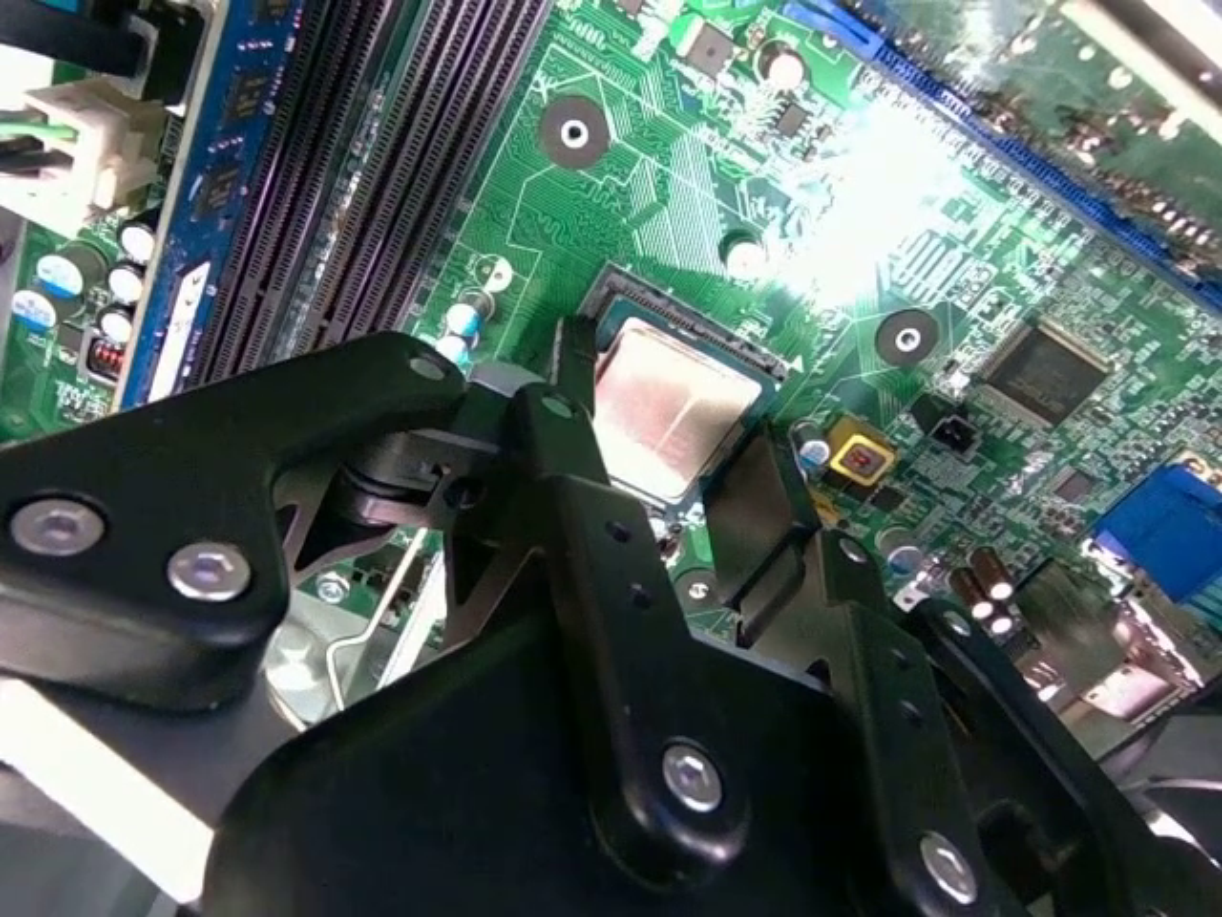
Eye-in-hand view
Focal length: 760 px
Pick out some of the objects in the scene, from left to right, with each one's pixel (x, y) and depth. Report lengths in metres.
1. white cable connector: [113, 153], 0.116 m
2. blue RAM stick: [233, 113], 0.109 m
3. green motherboard: [1016, 373], 0.152 m

